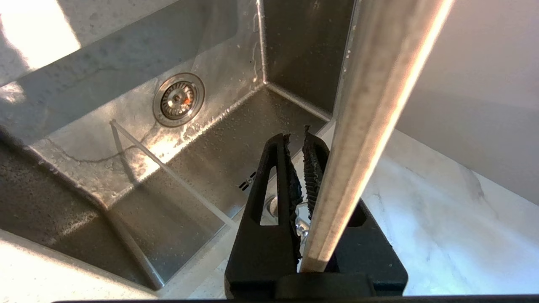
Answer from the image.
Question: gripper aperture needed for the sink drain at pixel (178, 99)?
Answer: Best guess: 4.4 in.

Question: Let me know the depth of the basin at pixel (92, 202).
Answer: Approximately 19.3 in.

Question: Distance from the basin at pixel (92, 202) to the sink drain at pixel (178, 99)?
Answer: About 9.6 in.

